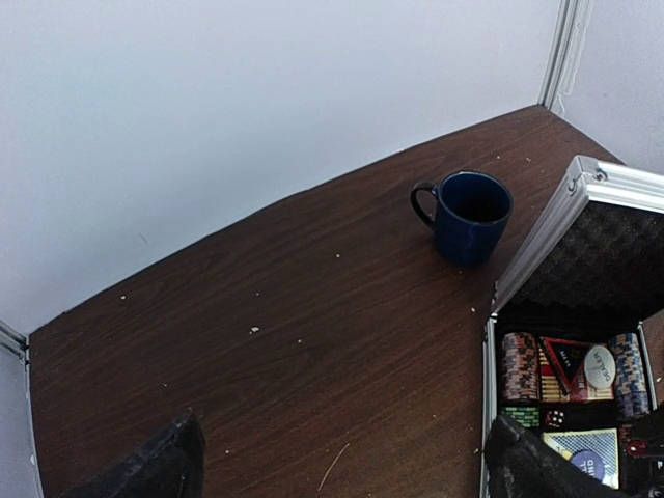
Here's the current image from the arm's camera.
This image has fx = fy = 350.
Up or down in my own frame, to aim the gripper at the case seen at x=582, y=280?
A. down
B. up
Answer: A. down
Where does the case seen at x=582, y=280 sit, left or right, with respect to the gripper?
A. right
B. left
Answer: A. right
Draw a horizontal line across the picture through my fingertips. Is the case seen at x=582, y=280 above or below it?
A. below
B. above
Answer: B. above
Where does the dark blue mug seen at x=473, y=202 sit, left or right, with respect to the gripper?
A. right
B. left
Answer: A. right
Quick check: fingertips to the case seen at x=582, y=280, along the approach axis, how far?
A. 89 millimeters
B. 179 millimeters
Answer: B. 179 millimeters
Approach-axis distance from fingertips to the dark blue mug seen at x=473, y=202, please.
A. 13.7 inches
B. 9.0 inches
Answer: A. 13.7 inches
